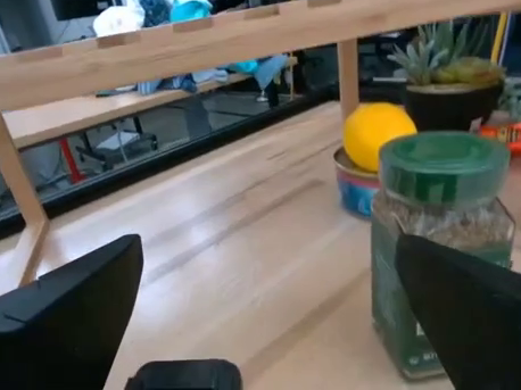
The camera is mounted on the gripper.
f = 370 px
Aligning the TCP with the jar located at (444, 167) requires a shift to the right.
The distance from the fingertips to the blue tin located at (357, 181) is 20.2 cm.
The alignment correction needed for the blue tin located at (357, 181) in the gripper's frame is 8.9 cm right and 3.7 cm down.
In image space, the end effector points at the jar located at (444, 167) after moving up.
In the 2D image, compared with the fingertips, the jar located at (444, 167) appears higher.
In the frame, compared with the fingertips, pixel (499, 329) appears lower.
